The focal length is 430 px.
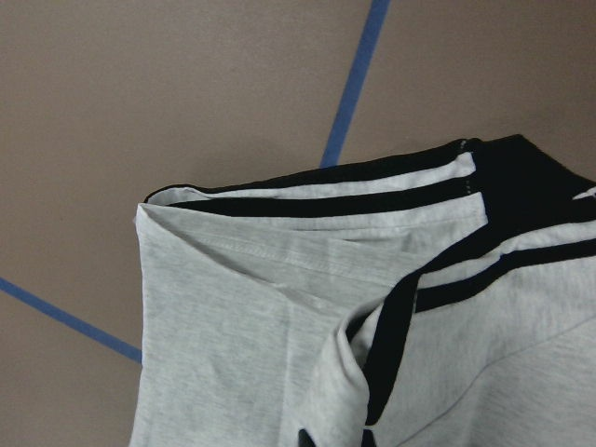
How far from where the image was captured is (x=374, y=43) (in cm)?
24.5

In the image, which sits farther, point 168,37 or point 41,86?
point 41,86

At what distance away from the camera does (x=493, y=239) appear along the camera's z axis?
0.755 feet

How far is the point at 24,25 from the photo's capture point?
32.2 centimetres

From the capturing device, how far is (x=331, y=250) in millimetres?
257

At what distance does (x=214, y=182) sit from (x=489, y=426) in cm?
21.6

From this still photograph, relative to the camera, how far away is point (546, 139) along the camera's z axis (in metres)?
0.222

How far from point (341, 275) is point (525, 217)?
0.104 m

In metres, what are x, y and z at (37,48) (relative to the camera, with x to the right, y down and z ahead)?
(-0.194, -0.129, 0.319)

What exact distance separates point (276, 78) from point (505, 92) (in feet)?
0.424

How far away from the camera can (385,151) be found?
0.808 ft

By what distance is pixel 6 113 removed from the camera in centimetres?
33.2

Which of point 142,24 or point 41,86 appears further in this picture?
point 41,86

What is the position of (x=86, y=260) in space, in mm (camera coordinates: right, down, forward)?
(-158, 28, 320)

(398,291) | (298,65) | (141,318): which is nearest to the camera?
(398,291)

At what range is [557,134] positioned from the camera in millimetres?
220

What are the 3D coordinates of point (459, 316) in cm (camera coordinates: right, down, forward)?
(8.4, 4.9, 22.6)

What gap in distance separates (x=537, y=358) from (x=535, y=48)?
161mm

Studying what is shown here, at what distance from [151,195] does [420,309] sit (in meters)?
0.189

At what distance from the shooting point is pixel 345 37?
249 millimetres

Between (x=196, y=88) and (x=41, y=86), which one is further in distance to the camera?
(x=41, y=86)

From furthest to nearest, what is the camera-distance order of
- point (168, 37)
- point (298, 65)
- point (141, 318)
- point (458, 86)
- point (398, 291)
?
1. point (141, 318)
2. point (168, 37)
3. point (298, 65)
4. point (458, 86)
5. point (398, 291)

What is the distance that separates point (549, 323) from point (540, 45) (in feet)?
0.471
